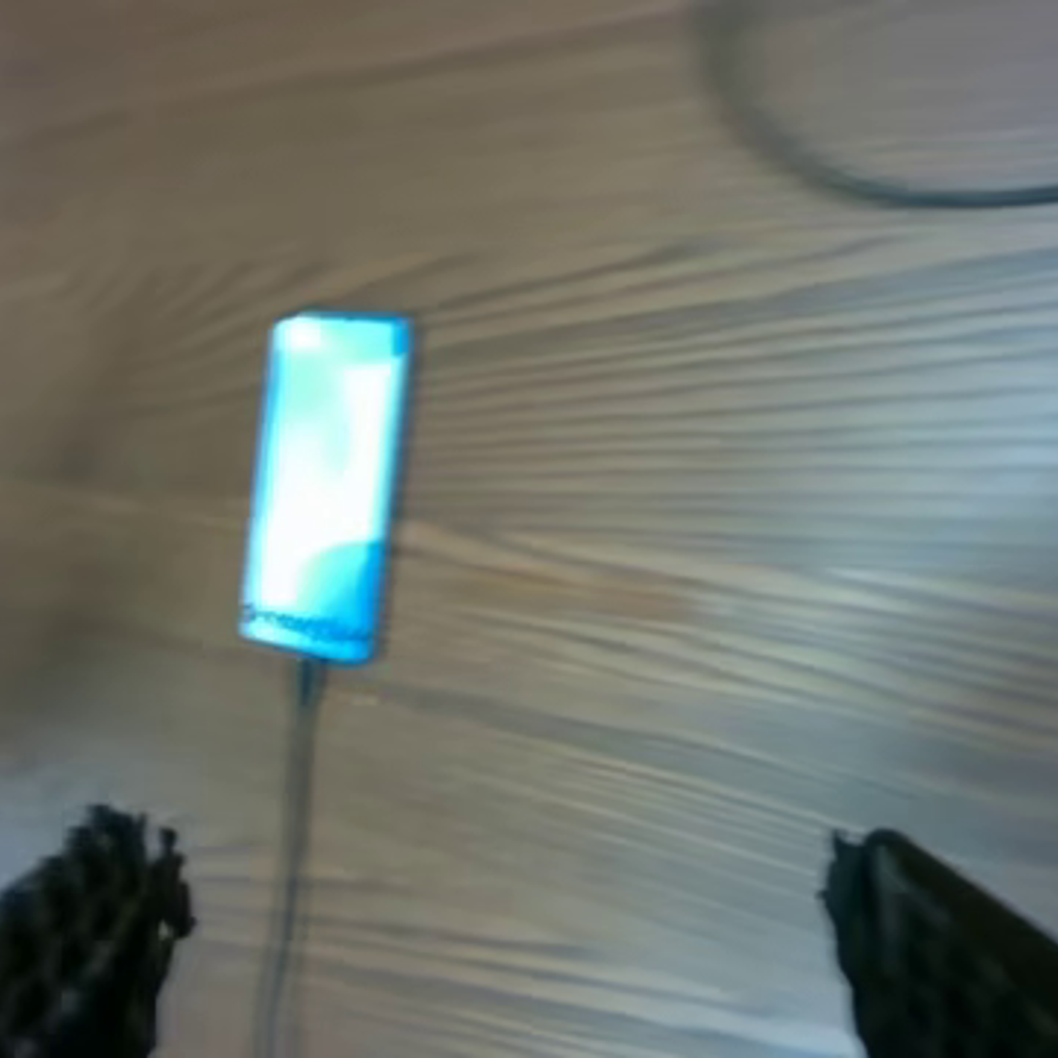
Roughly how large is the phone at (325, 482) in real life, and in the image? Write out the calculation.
Real span ≈ 15.9 cm
Opposite edges: (306, 653), (345, 311)
Apparent span = √((345 - 306)² + (653 - 311)²) = 344 px
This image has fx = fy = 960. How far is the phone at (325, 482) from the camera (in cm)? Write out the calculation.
Distance = focal length · real span / apparent span = 960 · 15.9 / 344 = 44.4 cm
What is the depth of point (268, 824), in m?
0.464
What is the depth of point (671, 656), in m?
0.370
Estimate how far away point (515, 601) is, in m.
0.403
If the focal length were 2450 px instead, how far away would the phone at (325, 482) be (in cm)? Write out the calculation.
Distance = focal length · real span / apparent span = 2450 · 15.9 / 344 = 113.2 cm
